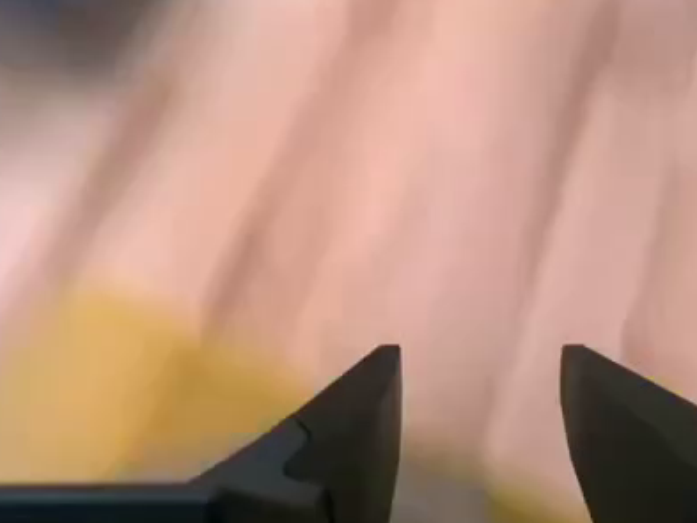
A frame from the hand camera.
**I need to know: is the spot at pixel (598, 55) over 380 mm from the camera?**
No.

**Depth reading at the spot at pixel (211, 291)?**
Roughly 264 mm.

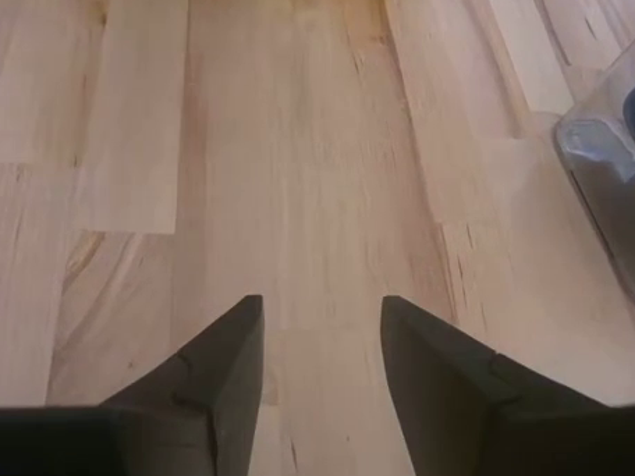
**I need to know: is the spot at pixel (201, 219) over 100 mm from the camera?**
Yes.

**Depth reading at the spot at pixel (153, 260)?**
Roughly 203 mm.

